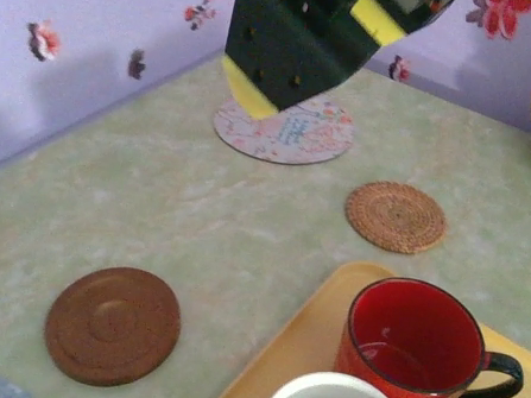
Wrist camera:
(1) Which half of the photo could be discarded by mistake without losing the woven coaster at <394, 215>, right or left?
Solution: left
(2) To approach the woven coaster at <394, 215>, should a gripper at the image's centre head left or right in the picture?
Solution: right
